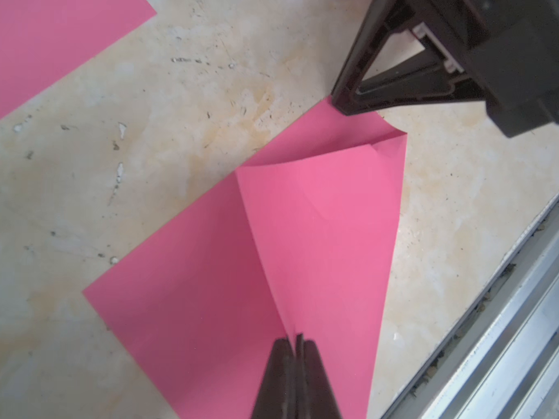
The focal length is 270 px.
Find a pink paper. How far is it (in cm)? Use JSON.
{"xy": [324, 208], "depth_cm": 15.7}
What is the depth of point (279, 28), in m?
0.169
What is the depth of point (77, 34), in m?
0.144
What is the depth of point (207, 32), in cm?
15.9
